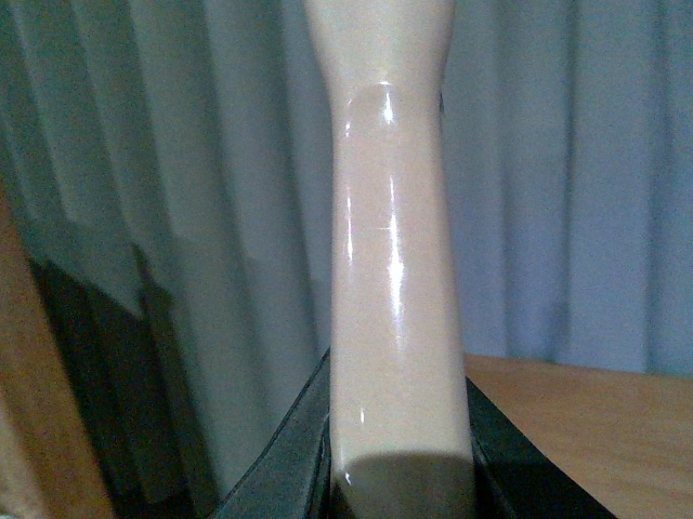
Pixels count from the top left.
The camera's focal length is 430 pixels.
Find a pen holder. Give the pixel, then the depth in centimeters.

Not in view

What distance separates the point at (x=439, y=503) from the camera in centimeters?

6.5

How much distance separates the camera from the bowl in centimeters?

Not in frame

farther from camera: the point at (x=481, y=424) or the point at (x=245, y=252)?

point at (x=245, y=252)

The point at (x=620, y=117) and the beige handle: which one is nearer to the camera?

beige handle

